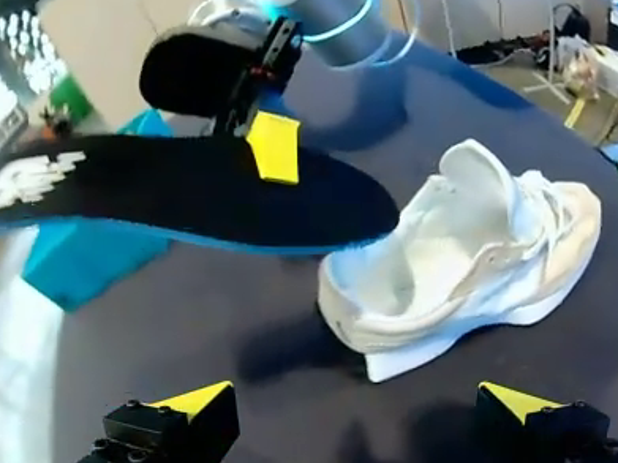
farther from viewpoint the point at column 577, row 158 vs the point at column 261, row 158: The point at column 577, row 158
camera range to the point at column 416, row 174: 418 millimetres
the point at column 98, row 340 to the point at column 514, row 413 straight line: 580 millimetres
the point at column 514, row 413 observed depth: 67 millimetres
